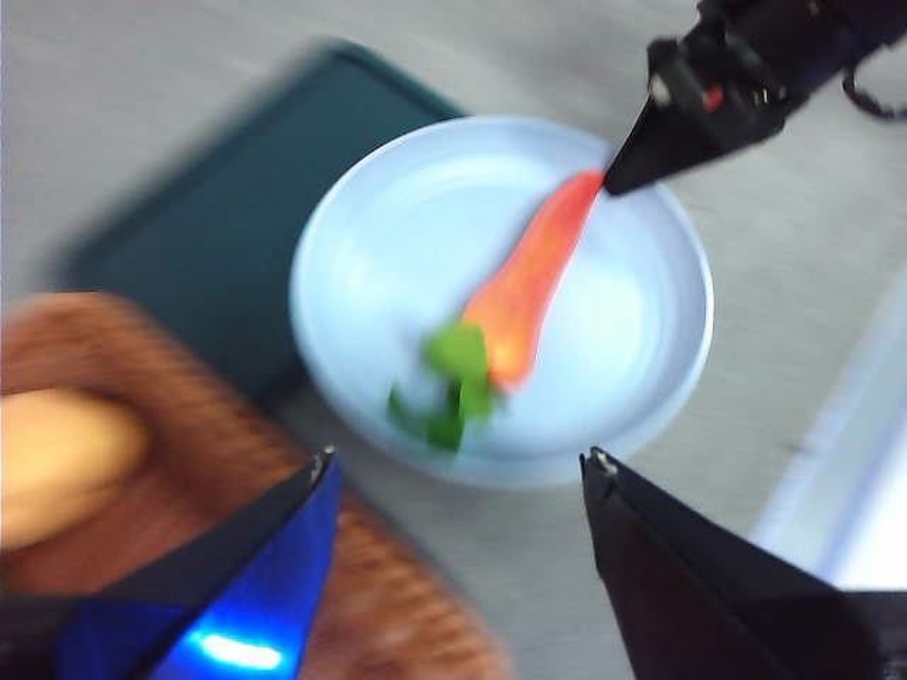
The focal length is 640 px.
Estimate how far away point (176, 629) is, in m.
0.07
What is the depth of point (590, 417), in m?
0.34
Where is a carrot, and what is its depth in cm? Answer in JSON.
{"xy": [532, 276], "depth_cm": 33.6}
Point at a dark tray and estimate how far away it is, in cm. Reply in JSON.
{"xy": [200, 241], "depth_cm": 40.2}
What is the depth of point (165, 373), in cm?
30.1
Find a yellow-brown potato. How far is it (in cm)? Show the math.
Pixel: (64, 446)
Opposite edges: (74, 391), (74, 524)
Span in the image = 524 − 391 = 133 px
True span ≈ 6.2 cm
Distance = focal length × true span ÷ span in the image = 640 × 6.2 ÷ 133 = 29.8 cm
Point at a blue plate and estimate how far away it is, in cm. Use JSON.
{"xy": [413, 213], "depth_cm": 37.5}
